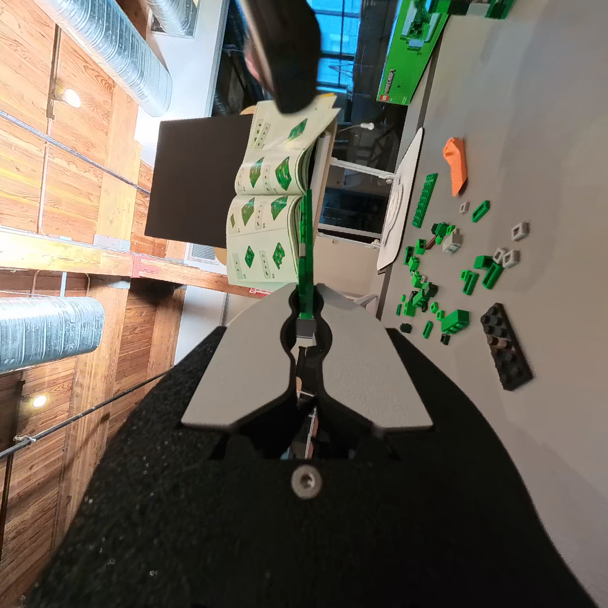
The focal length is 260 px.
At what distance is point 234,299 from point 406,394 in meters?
4.109

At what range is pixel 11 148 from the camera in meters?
1.966

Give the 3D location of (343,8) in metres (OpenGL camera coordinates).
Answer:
(0.586, 4.388, -3.791)

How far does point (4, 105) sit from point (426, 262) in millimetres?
3210

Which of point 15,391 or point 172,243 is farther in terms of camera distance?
point 172,243

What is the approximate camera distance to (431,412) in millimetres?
66

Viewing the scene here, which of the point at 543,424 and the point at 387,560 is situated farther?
the point at 543,424

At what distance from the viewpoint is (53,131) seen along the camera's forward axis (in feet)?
7.317

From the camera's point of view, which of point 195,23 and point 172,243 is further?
point 172,243

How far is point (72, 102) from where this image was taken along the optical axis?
214.2 centimetres

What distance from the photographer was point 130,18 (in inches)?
101.65

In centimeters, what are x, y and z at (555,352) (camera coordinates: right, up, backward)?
(11.0, -2.1, -11.2)

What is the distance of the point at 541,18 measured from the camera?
0.168 metres

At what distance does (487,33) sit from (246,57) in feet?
0.929

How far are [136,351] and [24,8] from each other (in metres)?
3.495

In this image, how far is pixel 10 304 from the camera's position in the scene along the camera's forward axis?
1.538 m

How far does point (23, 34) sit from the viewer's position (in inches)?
76.14
